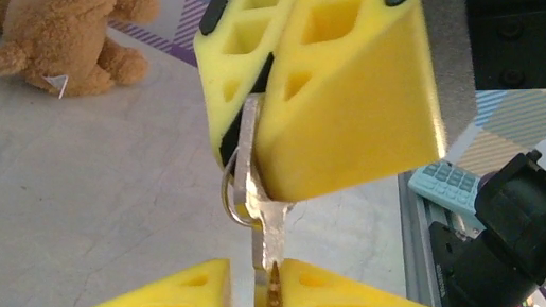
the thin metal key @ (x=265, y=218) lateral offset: right 0.002 m
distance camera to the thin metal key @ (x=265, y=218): 0.076 m
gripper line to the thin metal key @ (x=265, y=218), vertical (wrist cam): up 0.024 m
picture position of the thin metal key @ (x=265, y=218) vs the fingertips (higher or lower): higher
